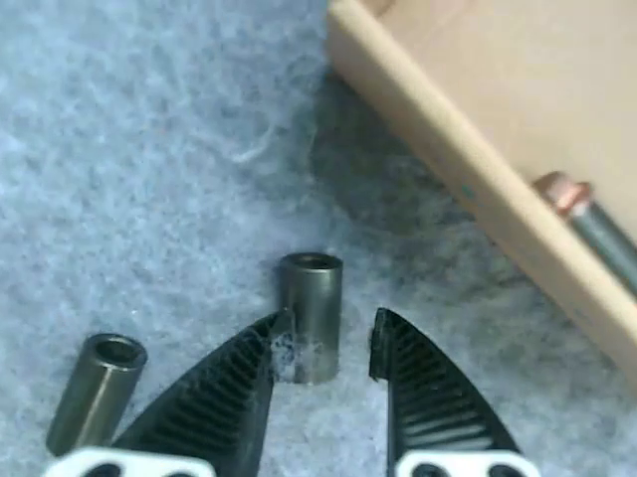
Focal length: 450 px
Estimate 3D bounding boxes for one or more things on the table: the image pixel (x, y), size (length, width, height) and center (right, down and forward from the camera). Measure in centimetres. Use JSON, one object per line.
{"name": "metal cylinder tube", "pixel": [311, 283], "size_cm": [3.0, 1.7, 2.5], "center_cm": [-0.2, 2.0, 12.5]}
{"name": "metal cylinder tube", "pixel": [105, 377], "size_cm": [3.5, 1.8, 1.5], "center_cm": [-6.5, 4.7, 13.6]}

